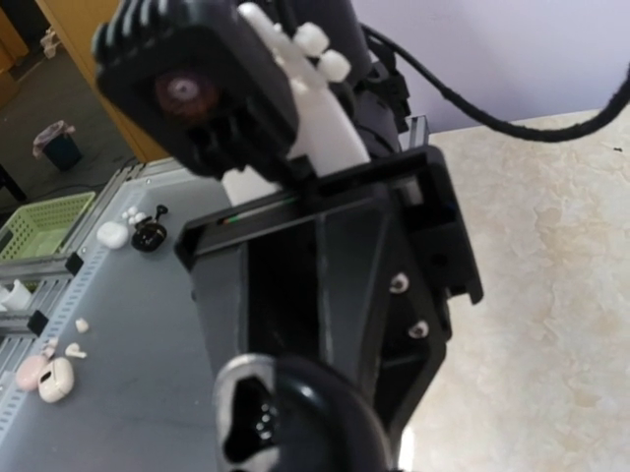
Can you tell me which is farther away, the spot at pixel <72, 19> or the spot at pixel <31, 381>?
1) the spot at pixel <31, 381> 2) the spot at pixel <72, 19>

2

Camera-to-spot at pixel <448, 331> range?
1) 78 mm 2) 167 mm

2

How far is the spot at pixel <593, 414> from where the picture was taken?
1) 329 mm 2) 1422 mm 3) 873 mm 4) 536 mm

1

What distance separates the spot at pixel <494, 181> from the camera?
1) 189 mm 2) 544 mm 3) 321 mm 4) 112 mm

2

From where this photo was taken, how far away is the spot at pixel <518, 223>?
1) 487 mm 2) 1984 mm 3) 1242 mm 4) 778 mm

1

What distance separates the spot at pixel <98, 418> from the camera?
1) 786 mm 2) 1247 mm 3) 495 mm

3

